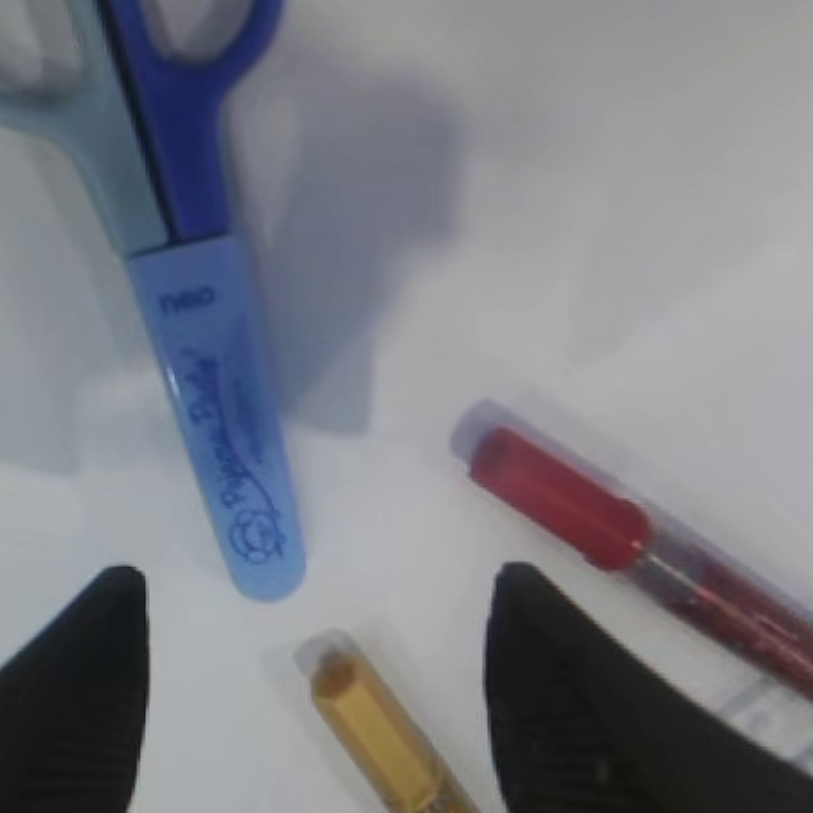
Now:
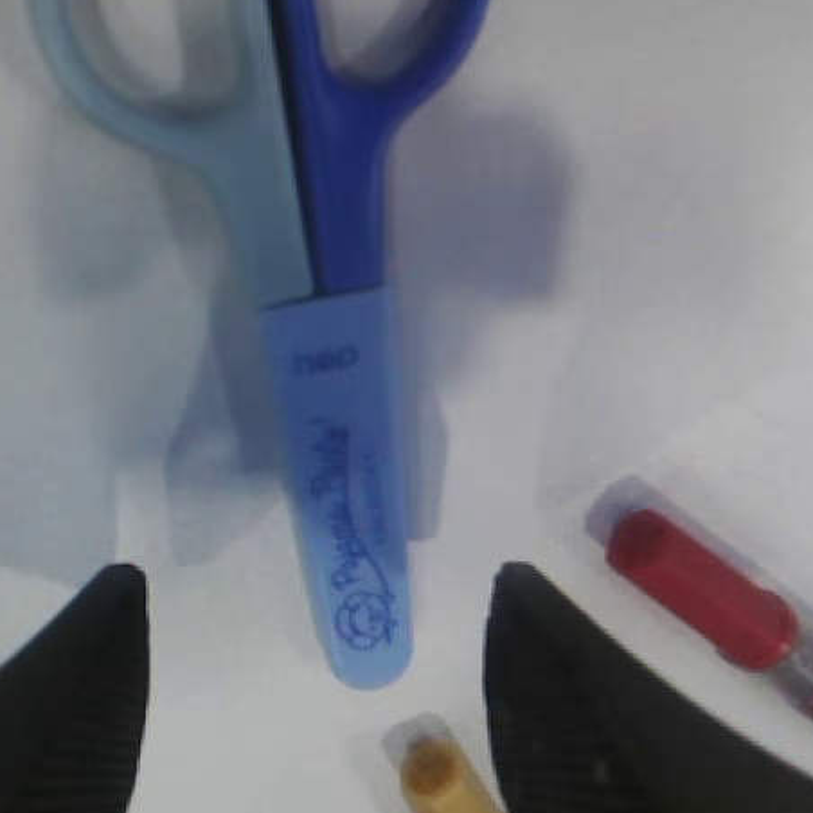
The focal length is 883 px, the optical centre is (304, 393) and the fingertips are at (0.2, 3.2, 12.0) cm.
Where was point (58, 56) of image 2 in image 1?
out of view
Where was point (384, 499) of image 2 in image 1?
[257, 423]
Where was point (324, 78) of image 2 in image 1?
[154, 63]
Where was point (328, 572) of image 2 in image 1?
[217, 492]
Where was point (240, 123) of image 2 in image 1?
[91, 104]
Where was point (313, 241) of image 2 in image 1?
[163, 198]
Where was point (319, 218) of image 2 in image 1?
[165, 178]
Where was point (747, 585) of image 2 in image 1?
[607, 497]
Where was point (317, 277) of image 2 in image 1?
[171, 229]
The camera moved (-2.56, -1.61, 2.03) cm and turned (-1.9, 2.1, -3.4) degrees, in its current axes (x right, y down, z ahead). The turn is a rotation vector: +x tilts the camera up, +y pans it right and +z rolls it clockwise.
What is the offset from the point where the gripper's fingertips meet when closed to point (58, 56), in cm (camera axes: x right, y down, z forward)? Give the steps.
In image 1: out of view, so can't triangulate
Depth ≈ 10.1 cm
Right of the camera = (x - centre x) × depth / focal length = (58 - 304) × 10.1 / 883 = -2.8 cm
Down from the camera = (y - centre y) × depth / focal length = (56 - 393) × 10.1 / 883 = -3.9 cm
From the fingertips = (right, down, depth) - fingertips = (-2.8, -3.9, 10.1) - (0.2, 3.2, 12.0) = (-3.0, -7.1, -1.9) cm
Would the fingertips close on that exact spot? no
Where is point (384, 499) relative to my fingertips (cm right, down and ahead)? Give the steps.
In image 1: (257, 423)
Lens distortion: small
Without the rotation = (257, 423) rotated by (1.9, -2.1, 3.4) degrees = (224, 390)
Disparity in x = 224 - 384 = -160 px
Pixels from centre = 224 - 304 = -80 px
Depth = (focal length × move right - pixels from centre × move ahead) / disparity = (883 × (-2.56) - (-80) × 2.03) / (-160) = (-2260.48 - (-162.4)) / (-160) = -2098.08 / (-160) = 13.1 cm
Right of the camera = (x - centre x) × depth / focal length = (384 - 304) × 13.1 / 883 = 1.2 cm
Down from the camera = (y - centre y) × depth / focal length = (499 - 393) × 13.1 / 883 = 1.6 cm
From the fingertips = (right, down, depth) - fingertips = (1.2, 1.6, 13.1) - (0.2, 3.2, 12.0) = (1.0, -1.6, 1.1) cm
Would the fingertips close on that exact spot? no
